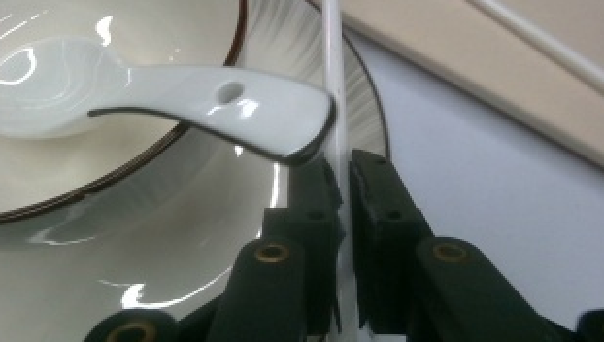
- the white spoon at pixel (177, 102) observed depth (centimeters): 8.7
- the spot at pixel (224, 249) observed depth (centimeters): 15.1
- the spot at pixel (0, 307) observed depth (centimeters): 13.5
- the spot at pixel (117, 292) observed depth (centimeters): 14.2
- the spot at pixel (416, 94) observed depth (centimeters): 19.2
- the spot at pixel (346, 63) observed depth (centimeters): 15.9
